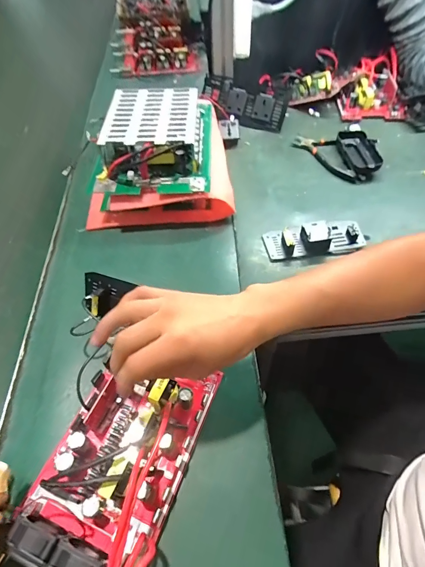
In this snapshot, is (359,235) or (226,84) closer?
(359,235)

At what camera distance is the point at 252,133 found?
66.7 cm

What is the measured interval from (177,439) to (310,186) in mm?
447

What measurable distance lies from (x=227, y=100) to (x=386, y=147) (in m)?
0.322

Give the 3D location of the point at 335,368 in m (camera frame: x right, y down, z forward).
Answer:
(0.204, 0.141, 0.545)

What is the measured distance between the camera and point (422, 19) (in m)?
0.642

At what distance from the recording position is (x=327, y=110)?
68.3cm

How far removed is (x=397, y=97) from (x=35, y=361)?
2.697 ft

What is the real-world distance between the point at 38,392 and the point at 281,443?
778 millimetres

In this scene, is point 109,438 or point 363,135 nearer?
point 109,438

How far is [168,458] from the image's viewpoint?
0.329m

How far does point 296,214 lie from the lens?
54.0 centimetres

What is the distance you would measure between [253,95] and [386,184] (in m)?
0.310

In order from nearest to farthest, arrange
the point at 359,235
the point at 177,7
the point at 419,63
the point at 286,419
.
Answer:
the point at 359,235 < the point at 419,63 < the point at 286,419 < the point at 177,7

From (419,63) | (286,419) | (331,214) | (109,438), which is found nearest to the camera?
(109,438)

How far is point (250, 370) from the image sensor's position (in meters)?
0.385

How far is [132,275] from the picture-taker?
482mm

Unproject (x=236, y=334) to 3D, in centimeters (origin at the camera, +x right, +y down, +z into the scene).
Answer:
(2.0, 4.3, 27.8)

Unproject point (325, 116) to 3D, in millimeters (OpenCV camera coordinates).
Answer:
(235, -345, 682)

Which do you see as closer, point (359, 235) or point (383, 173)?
point (359, 235)

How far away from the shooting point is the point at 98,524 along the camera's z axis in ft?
0.968

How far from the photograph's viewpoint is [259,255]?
48.7 cm

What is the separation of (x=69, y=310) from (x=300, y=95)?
2.091ft
